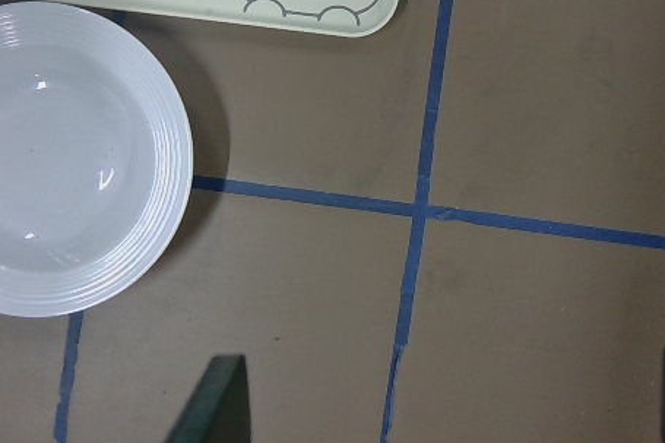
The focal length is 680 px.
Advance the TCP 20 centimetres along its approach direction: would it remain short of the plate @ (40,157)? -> yes
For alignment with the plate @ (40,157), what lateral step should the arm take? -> left by 0.282 metres
